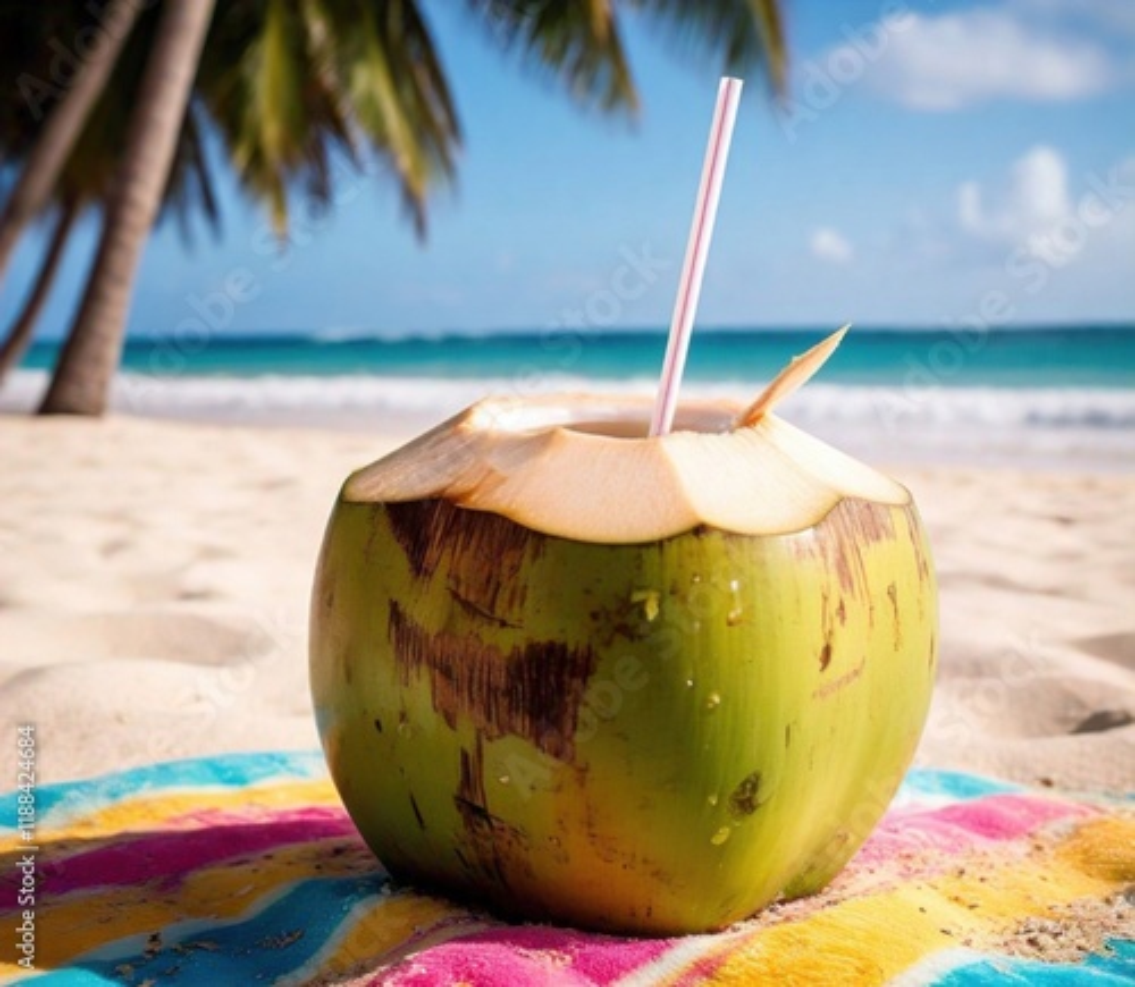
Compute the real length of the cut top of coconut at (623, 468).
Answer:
Roughly 153 mm.
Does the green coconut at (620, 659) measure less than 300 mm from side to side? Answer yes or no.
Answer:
Yes.
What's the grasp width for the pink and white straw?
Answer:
Roughly 5 mm.
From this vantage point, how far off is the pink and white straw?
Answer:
Roughly 550 mm.
